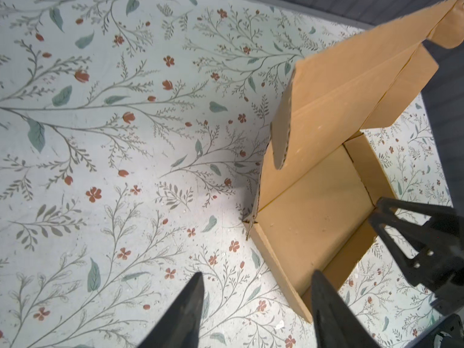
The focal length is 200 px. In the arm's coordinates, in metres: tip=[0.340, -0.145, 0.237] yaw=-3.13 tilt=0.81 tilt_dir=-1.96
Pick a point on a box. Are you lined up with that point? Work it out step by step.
Box: at (342, 186)
Going straight down, the gripper lands at: (195, 244)
Gap right in the image ≈ 0.289 m
Gap up in the image ≈ 0.098 m
Image right, in the arm's axes = (cos(yaw), sin(yaw)) = (cos(-3.13), sin(-3.13)) = (-1.000, -0.012)
Image up, in the arm's axes = (-sin(yaw), cos(yaw)) = (0.012, -1.000)
Move = gap right × image right + gap up × image up = 0.289 × (-1.000, -0.012) + 0.098 × (0.012, -1.000) = (-0.288, -0.101) m
New position = tip + move = (0.340, -0.145) + (-0.288, -0.101) = (0.052, -0.246) m
Length of the move = √((-0.288)² + (-0.101)²) = 0.305 m
Lined up (within 0.02 m)? 0.305 ≥ 0.02, so no
